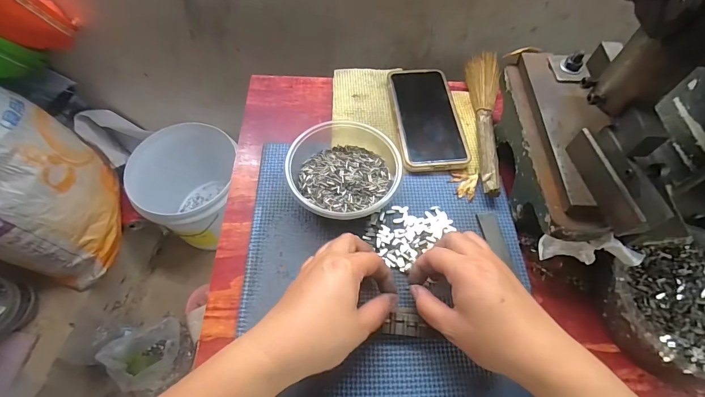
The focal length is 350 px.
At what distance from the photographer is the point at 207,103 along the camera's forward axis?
0.850 m

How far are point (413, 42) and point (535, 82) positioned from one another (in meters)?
0.301

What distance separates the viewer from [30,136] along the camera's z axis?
67.7 cm

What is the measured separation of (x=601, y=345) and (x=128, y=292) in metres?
1.070

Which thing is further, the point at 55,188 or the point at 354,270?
the point at 55,188

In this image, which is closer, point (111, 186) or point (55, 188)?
point (55, 188)

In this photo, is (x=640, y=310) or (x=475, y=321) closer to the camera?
(x=475, y=321)

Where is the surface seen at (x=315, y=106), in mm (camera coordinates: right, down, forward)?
(-49, -121, 470)

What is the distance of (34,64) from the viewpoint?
0.744 meters

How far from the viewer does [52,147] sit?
0.710 metres

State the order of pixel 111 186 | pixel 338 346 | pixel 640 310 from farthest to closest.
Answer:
pixel 111 186 → pixel 640 310 → pixel 338 346

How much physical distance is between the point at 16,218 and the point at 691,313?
0.984 m

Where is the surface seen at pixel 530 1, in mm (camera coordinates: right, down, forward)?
(270, -299, 539)

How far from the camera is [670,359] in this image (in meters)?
0.291

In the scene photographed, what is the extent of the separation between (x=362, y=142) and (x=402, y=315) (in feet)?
0.612

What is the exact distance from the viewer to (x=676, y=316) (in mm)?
306

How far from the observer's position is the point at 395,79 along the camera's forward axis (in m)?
0.468

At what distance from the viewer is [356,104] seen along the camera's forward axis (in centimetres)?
45.9

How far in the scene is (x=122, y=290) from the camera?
95.0 centimetres

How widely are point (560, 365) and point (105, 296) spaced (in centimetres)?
101.9

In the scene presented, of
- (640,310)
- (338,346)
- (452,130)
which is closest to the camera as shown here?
(338,346)

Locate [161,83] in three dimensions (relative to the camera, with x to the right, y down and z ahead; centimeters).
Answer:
(-44.2, -26.6, 82.0)

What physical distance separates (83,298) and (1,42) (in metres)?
0.549
